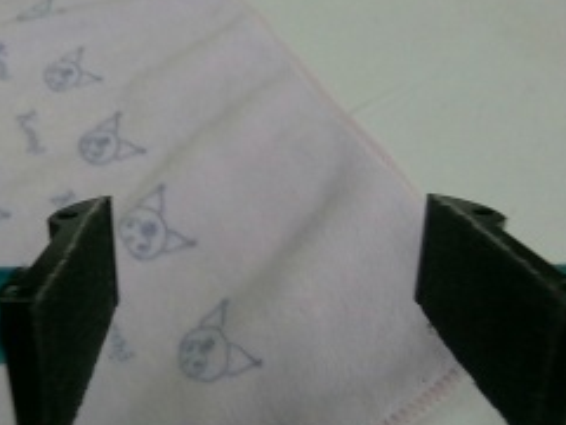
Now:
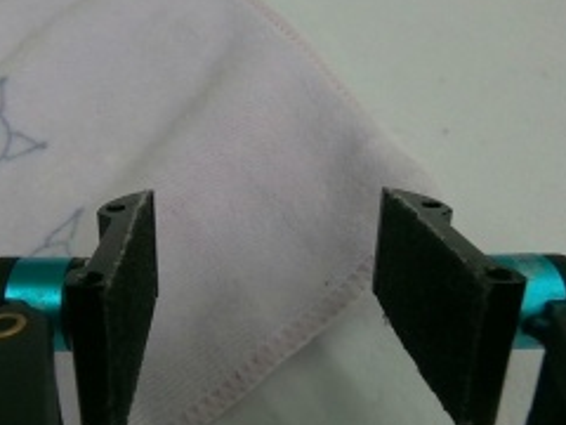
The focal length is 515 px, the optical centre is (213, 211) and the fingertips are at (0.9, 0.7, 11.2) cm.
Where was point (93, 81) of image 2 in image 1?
[231, 191]
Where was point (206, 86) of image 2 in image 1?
[323, 204]
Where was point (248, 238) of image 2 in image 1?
[359, 333]
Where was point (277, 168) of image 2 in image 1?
[380, 279]
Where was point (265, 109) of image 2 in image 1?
[371, 230]
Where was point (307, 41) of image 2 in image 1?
[403, 169]
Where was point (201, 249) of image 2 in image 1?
[322, 341]
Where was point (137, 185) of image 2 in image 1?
[271, 284]
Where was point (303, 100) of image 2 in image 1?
[400, 222]
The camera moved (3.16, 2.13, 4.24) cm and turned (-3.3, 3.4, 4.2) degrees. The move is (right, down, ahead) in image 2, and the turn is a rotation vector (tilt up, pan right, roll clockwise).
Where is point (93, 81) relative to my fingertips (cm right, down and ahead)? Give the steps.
Same point in image 1: (231, 191)
Lens distortion: small
Corrected for the turn = (231, 191) rotated by (3.3, -3.4, -4.2) degrees = (198, 161)
Disparity in x = 198 - 93 = 105 px
Pixels from centre = 198 - 213 = -15 px
Depth = (focal length * move right - pixels from centre * move ahead) / disparity = (515 * 3.16 - (-15) * 4.24) / 105 = (1627.4 - (-63.6)) / 105 = 1691 / 105 = 16.1 cm
Right of the camera = (x - centre x) * depth / focal length = (93 - 213) * 16.1 / 515 = -3.8 cm
Down from the camera = (y - centre y) * depth / focal length = (81 - 211) * 16.1 / 515 = -4.1 cm
From the fingertips = (right, down, depth) - fingertips = (-3.8, -4.1, 16.1) - (0.9, 0.7, 11.2) = (-4.7, -4.8, 4.9) cm
Between the fingers? no
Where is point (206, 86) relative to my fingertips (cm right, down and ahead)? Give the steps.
Same point in image 1: (323, 204)
Lens distortion: small
Corrected for the turn = (323, 204) rotated by (3.3, -3.4, -4.2) degrees = (290, 168)
Disparity in x = 290 - 206 = 84 px
Pixels from centre = 290 - 213 = 77 px
Depth = (focal length * move right - pixels from centre * move ahead) / disparity = (515 * 3.16 - 77 * 4.24) / 84 = (1627.4 - 326.48) / 84 = 1300.92 / 84 = 15.5 cm
Right of the camera = (x - centre x) * depth / focal length = (206 - 213) * 15.5 / 515 = -0.2 cm
Down from the camera = (y - centre y) * depth / focal length = (86 - 211) * 15.5 / 515 = -3.8 cm
From the fingertips = (right, down, depth) - fingertips = (-0.2, -3.8, 15.5) - (0.9, 0.7, 11.2) = (-1.1, -4.5, 4.3) cm
Between the fingers? no
